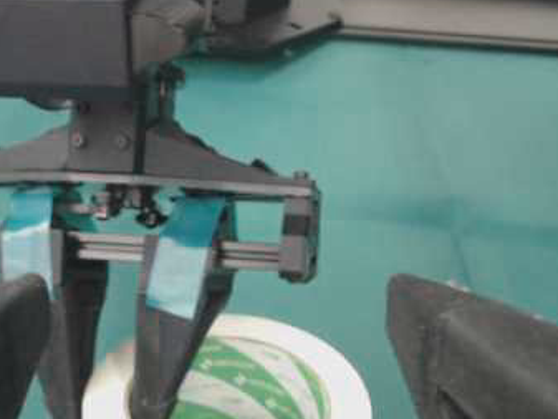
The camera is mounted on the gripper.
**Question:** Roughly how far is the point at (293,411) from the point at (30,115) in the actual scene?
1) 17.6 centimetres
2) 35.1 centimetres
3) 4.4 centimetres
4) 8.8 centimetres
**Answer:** 2

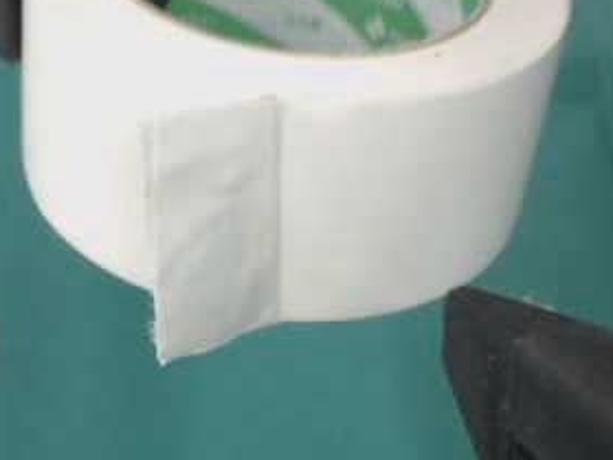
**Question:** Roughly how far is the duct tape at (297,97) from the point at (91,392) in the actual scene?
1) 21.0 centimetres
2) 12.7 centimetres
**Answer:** 1

